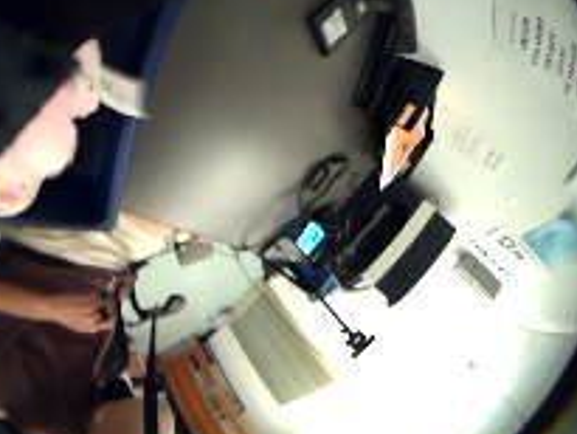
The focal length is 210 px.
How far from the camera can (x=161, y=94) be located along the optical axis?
0.200 m

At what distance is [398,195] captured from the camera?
3.740 ft

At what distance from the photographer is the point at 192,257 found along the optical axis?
4.447 feet

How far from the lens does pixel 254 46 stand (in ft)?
0.776

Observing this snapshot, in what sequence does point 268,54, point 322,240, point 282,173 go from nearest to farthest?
point 268,54 < point 282,173 < point 322,240

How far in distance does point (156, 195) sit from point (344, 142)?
19.04 inches

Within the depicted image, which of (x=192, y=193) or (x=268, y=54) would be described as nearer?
(x=268, y=54)

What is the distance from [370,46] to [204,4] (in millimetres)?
408

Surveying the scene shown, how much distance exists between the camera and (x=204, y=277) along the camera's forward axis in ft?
6.489

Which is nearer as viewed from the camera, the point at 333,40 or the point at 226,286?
the point at 333,40

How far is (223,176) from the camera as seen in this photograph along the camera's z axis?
1.192 feet

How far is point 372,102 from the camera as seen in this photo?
444 millimetres

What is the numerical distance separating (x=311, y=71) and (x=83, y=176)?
0.419 meters

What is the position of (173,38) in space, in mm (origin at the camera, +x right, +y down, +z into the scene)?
(-125, -205, 162)

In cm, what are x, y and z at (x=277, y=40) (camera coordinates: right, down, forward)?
(-0.2, -26.2, 25.2)

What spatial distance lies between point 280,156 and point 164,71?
280 millimetres

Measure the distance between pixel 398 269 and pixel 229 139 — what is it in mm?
1001

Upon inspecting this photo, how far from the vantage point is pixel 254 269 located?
2.411 m

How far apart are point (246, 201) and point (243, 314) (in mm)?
3020

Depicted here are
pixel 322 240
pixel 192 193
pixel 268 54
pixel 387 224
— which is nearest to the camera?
pixel 268 54

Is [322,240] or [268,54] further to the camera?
[322,240]

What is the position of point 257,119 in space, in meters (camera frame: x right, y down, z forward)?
(-0.047, -0.161, 0.328)

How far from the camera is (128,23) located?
119mm
